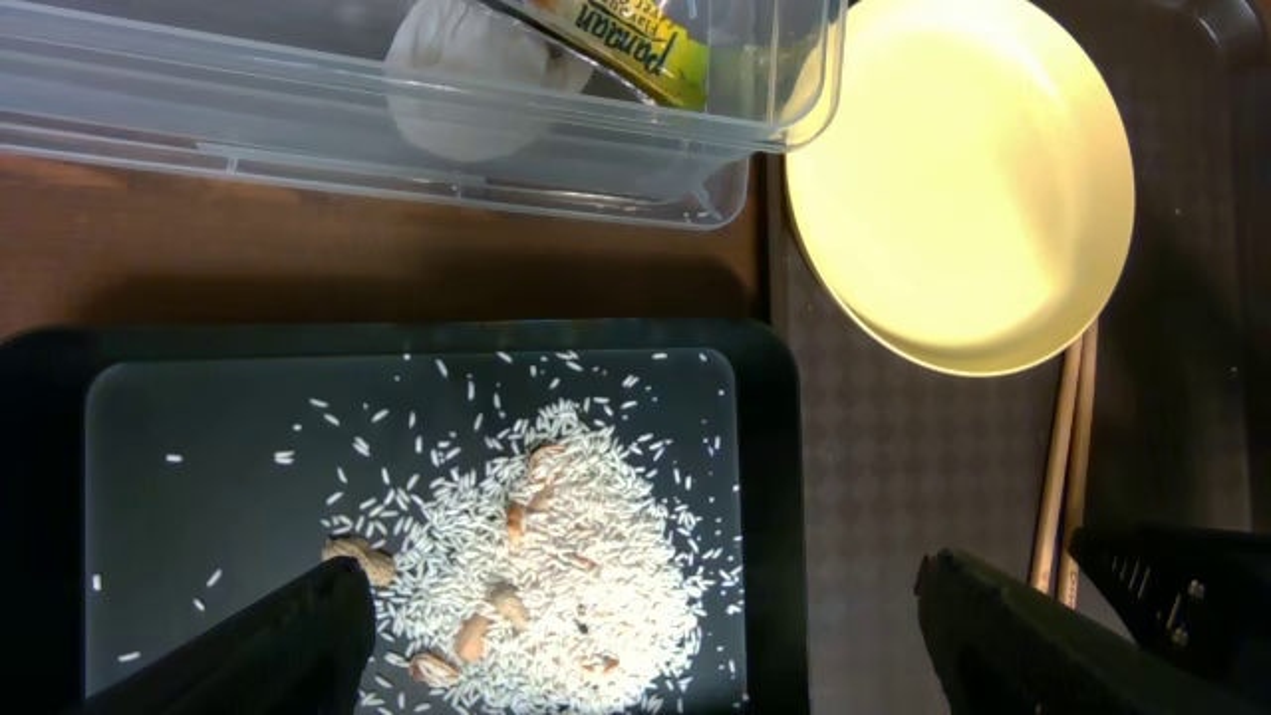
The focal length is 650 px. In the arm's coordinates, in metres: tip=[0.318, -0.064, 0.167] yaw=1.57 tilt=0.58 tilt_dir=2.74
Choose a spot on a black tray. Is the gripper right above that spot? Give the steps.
Black tray: pixel (169, 360)
Spot straight below the gripper: (533, 471)
Error right in the image: about -0.133 m
Error up in the image: about 0.042 m
Image right, in the arm's axes = (cos(yaw), sin(yaw)) = (cos(1.57), sin(1.57)) = (0.001, 1.000)
Image up, in the arm's axes = (-sin(yaw), cos(yaw)) = (-1.000, 0.001)
Move = error right * image right + error up * image up = -0.133 * (0.001, 1.000) + 0.042 * (-1.000, 0.001) = (-0.042, -0.133) m
Target = tip + move = (0.318, -0.064) + (-0.042, -0.133) = (0.276, -0.197) m
Length of the move = sqrt((-0.042)^2 + (-0.133)^2) = 0.139 m
Lined up (within 0.02 m)? 0.139 >= 0.02, so no
